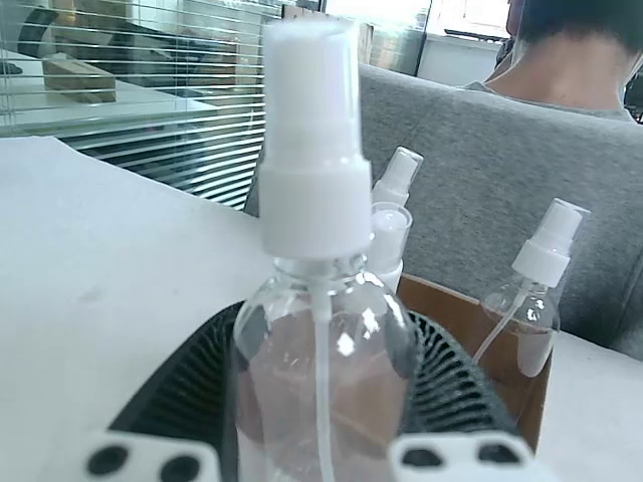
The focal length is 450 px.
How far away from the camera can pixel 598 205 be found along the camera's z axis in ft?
1.19

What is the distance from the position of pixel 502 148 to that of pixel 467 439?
0.34 metres

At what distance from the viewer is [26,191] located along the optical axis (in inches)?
18.79

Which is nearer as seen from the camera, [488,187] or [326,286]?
[326,286]

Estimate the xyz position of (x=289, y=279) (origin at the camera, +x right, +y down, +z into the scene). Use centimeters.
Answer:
(-0.9, 0.8, 9.5)

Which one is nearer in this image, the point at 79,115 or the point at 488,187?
the point at 488,187

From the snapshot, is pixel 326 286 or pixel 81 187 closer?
pixel 326 286

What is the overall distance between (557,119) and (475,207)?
9.2 cm

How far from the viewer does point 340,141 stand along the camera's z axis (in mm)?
83

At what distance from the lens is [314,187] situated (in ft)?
0.27

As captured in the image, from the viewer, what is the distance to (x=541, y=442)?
0.28 metres

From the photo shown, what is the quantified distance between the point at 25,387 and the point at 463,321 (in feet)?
0.90

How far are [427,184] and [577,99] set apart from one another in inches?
8.04

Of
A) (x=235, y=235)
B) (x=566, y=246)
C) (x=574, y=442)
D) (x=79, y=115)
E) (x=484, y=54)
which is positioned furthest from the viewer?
(x=484, y=54)

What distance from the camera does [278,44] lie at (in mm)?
78

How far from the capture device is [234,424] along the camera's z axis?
8.9 cm

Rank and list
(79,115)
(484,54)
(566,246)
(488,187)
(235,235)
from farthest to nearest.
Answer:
(484,54)
(79,115)
(235,235)
(488,187)
(566,246)

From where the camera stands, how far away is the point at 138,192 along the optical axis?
52.2 centimetres

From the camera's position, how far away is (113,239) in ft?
1.38

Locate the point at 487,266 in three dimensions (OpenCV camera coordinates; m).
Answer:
(0.141, 0.023, 0.406)

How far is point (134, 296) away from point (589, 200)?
1.193 feet

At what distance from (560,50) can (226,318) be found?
51.8 centimetres

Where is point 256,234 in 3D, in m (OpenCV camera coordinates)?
(-0.078, -0.007, 0.476)
